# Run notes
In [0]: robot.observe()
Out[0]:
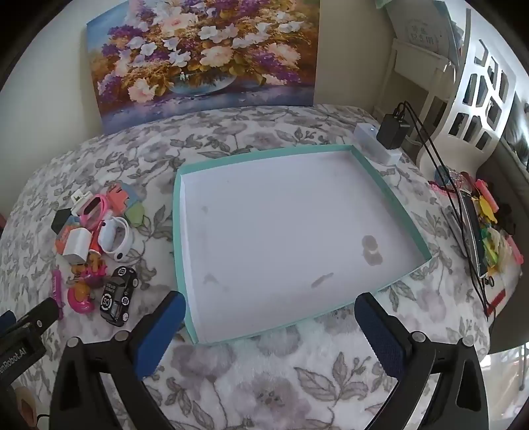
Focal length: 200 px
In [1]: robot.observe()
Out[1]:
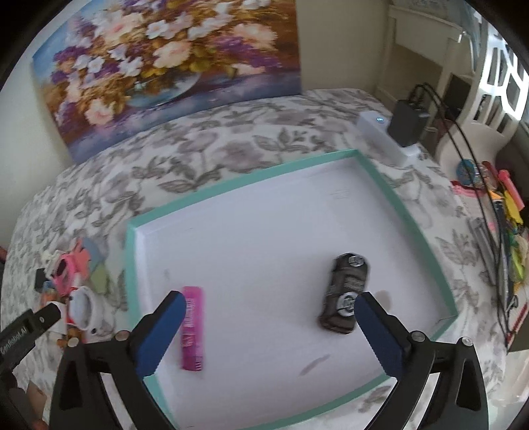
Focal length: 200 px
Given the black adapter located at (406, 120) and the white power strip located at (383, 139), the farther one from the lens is the white power strip.
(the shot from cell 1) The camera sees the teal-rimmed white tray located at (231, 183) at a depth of 0.212 meters.
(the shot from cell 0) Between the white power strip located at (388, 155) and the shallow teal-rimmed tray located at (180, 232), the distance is 0.386 meters.
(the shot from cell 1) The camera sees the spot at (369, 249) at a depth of 0.193 meters.
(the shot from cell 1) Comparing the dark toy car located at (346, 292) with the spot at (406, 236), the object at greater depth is the spot at (406, 236).
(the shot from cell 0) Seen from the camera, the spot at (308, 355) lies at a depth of 0.173 meters.
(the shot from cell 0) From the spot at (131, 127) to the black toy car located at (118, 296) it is 0.476 meters.
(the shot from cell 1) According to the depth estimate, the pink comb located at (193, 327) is 0.158 meters from the camera.
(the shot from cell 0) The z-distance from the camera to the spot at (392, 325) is 0.067 meters.
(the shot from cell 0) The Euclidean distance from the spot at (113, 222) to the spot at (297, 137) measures 0.352 meters.
